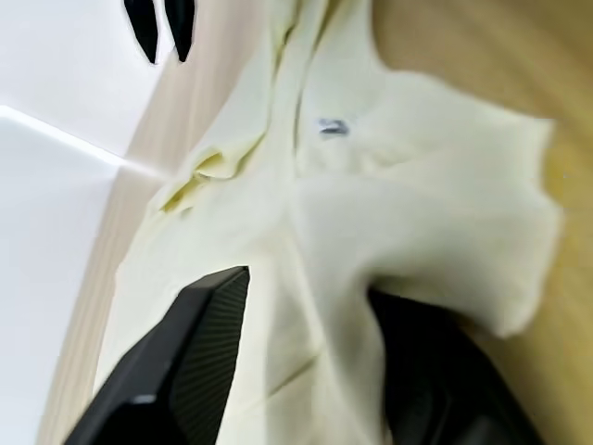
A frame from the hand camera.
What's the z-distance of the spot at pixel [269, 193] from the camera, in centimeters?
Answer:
Depth: 15.1cm.
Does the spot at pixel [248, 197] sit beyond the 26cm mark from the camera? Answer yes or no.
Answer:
no
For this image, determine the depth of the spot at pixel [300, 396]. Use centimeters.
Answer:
Somewhere near 10.2cm.
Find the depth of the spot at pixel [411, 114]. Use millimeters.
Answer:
About 96mm from the camera.
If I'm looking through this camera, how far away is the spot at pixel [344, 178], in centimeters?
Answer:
Estimated at 10.9cm.
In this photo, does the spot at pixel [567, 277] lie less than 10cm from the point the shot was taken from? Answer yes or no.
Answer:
yes
